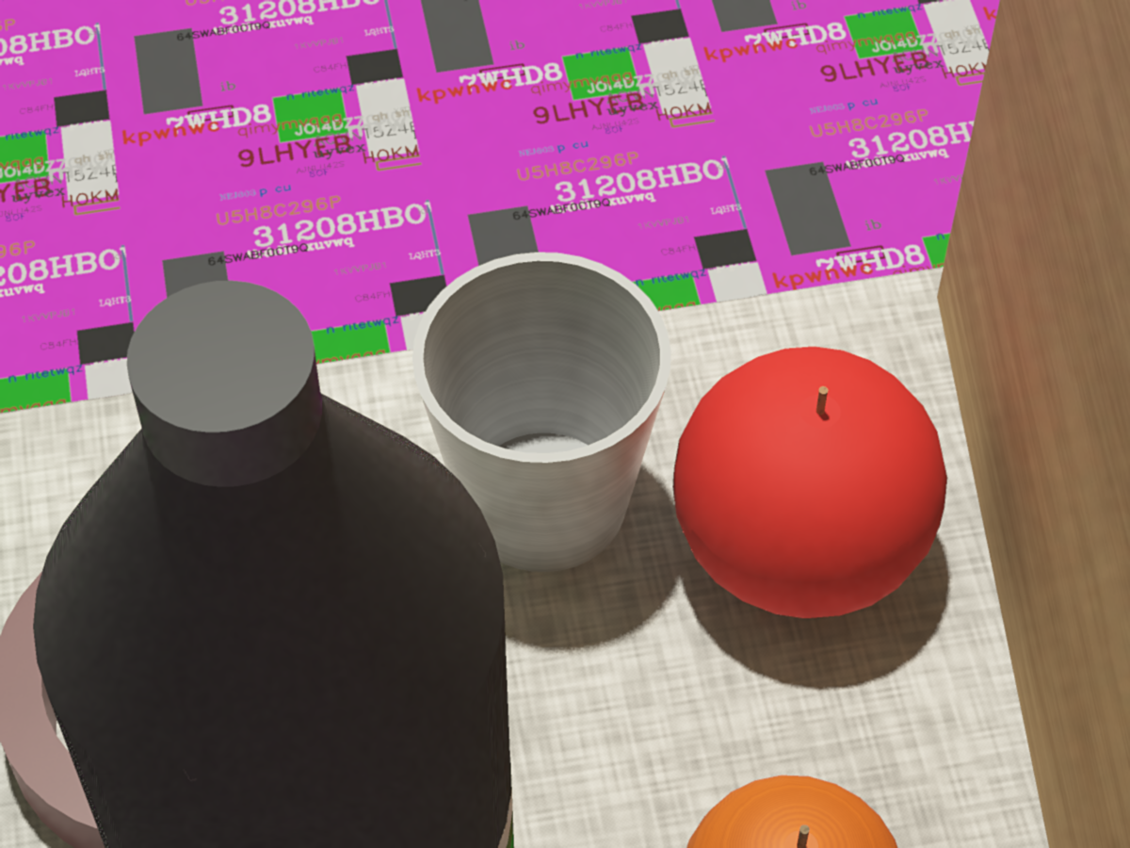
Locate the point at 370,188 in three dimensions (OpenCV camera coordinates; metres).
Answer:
(-0.129, -0.156, 1.604)

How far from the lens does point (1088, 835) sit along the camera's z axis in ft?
2.069

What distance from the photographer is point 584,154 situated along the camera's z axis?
5.319 feet

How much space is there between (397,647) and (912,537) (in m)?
0.281

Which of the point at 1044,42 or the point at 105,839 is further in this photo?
the point at 1044,42

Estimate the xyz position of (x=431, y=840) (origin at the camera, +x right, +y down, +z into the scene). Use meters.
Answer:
(-0.026, 0.080, 0.464)

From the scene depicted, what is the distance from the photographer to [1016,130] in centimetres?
66.1

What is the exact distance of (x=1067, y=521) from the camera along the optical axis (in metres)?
0.632

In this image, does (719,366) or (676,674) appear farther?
(719,366)

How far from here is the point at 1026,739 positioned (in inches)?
27.34

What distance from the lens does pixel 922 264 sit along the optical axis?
5.147 feet

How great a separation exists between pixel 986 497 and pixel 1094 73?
183 mm

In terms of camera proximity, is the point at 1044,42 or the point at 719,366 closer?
the point at 1044,42

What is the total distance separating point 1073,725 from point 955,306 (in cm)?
16.5

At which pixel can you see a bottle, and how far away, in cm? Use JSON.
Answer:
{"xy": [274, 610], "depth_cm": 40.8}

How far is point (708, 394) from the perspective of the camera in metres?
0.695

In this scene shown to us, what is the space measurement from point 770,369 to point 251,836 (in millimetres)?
289

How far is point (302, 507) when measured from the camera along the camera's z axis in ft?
1.322
